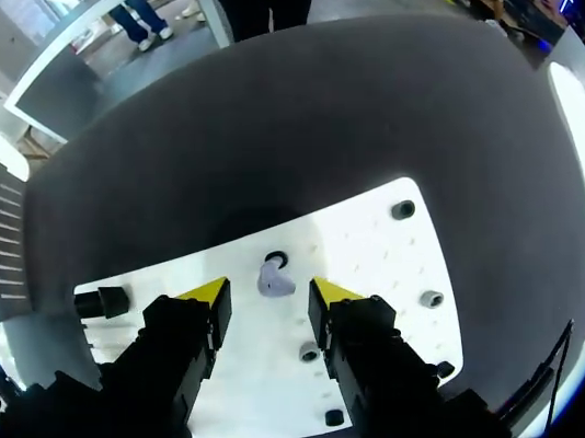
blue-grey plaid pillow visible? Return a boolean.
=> false
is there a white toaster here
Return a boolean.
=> false
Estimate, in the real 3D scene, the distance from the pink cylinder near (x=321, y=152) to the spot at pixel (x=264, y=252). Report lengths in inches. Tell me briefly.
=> No pink cylinder in view, so I can't say.
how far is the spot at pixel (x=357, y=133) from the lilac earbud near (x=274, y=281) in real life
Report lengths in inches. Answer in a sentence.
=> Measured in 3D, the distance from the lilac earbud near (x=274, y=281) to the spot at pixel (x=357, y=133) is 4.3 inches.
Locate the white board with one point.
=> (x=382, y=258)
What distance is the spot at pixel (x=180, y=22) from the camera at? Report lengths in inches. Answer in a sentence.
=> The picture puts the spot at pixel (x=180, y=22) at a depth of 46.4 inches.
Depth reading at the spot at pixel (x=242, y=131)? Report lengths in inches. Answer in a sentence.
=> The spot at pixel (x=242, y=131) lies at roughly 6.0 inches from the camera.
